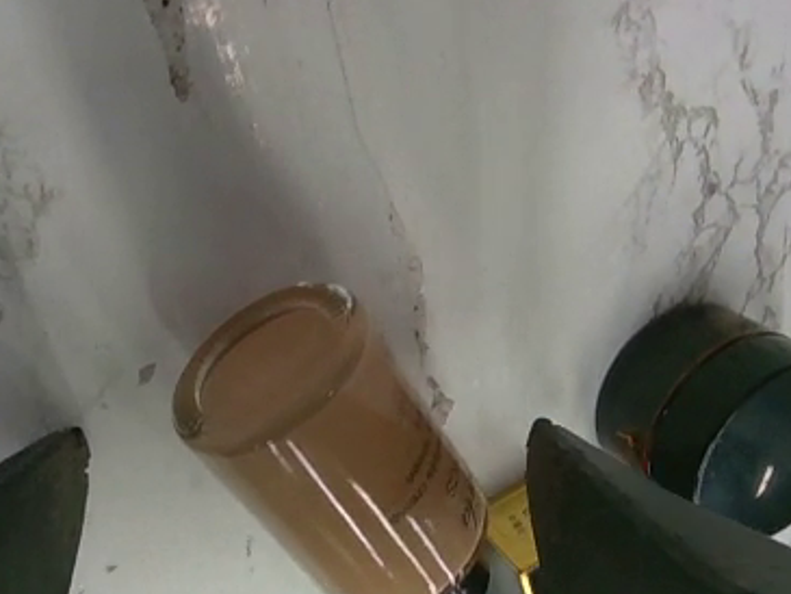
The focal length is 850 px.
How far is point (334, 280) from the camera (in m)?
0.158
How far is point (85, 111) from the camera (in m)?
0.130
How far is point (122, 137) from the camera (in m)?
0.133
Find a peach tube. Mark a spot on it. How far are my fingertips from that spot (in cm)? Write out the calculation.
Where the fingertips would meet: pixel (304, 450), depth ~ 14.9 cm
Peach tube: pixel (334, 449), depth ~ 12.9 cm
Ahead = object depth - fingertip depth = 12.9 - 14.9 = -2.0 cm
Right of the fingertips ~ 0.5 cm
Down from the fingertips ~ -0.3 cm
Straight-line distance = sqrt(ahead**2 + right**2 + down**2) = sqrt((-2.0)**2 + 0.5**2 + (-0.3)**2) = 2.1 cm
